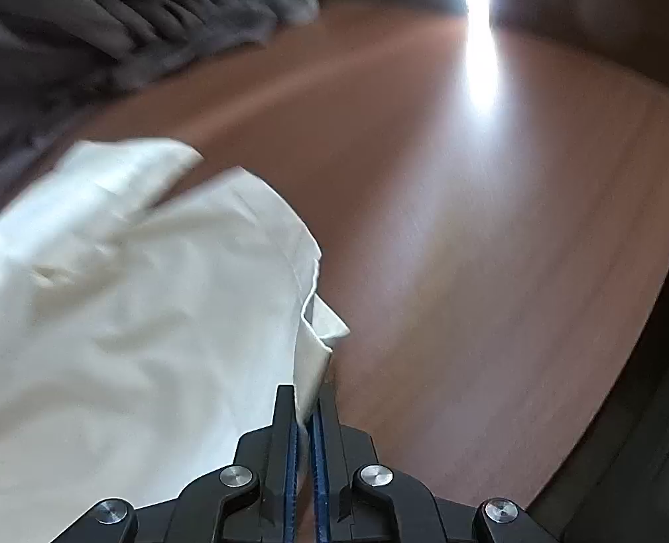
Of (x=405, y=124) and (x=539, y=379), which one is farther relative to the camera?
(x=405, y=124)

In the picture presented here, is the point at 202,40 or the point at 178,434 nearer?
the point at 178,434

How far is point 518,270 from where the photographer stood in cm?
17.7

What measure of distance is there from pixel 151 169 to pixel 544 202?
0.264 meters

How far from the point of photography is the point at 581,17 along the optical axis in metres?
0.259

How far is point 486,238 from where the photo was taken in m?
0.191

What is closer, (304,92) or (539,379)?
(539,379)

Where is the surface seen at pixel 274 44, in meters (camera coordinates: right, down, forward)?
(-0.060, -0.246, 0.391)

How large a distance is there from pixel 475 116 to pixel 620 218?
0.385ft

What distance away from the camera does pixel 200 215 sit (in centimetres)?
22.2

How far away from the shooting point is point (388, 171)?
0.233 meters

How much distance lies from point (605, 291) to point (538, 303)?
0.036m

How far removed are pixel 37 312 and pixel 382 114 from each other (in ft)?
0.877

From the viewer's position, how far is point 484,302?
0.565 feet

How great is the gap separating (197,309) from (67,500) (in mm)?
119

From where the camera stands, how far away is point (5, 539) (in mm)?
127

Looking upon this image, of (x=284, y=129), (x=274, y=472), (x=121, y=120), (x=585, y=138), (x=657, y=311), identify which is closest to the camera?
(x=274, y=472)

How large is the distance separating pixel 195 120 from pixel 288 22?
7.74 inches

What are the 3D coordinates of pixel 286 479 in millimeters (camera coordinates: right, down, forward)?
(-10, 45, 79)

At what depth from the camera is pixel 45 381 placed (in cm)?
18.0

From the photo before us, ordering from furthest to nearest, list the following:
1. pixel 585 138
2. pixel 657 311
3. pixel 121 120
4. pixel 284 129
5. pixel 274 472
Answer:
1. pixel 121 120
2. pixel 284 129
3. pixel 585 138
4. pixel 657 311
5. pixel 274 472

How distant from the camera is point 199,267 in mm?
204

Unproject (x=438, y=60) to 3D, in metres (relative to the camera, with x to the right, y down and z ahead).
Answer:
(0.089, -0.175, 0.301)
